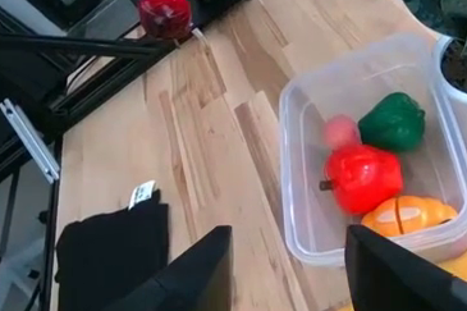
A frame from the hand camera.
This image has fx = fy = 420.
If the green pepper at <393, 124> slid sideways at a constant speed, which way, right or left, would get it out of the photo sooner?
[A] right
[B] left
A
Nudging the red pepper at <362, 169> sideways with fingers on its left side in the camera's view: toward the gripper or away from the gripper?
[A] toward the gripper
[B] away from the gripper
B
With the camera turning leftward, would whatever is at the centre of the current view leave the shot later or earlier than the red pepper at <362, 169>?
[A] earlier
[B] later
B
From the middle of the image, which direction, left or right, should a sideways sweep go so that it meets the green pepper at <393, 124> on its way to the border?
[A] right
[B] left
A
